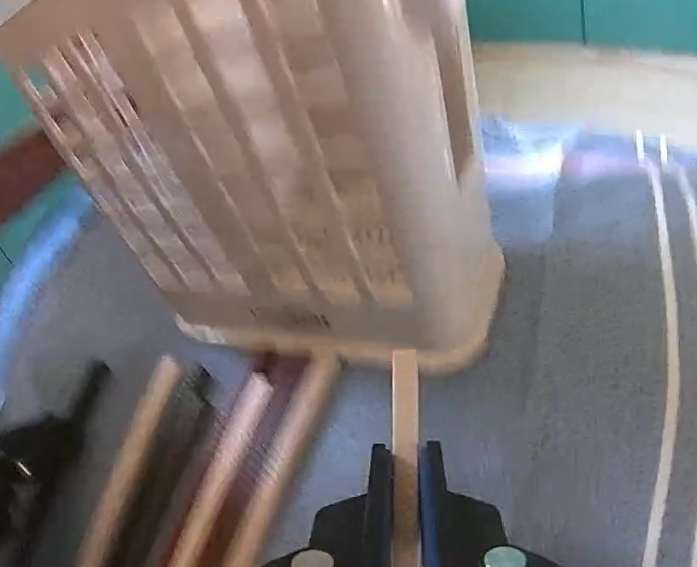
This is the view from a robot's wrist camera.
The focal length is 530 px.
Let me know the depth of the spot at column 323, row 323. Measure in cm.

17 centimetres

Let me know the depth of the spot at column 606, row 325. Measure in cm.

15 centimetres

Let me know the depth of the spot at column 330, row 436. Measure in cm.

16 centimetres

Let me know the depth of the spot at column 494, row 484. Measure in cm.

13 centimetres

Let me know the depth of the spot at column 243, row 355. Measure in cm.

19 centimetres

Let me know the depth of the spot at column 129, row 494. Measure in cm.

16 centimetres

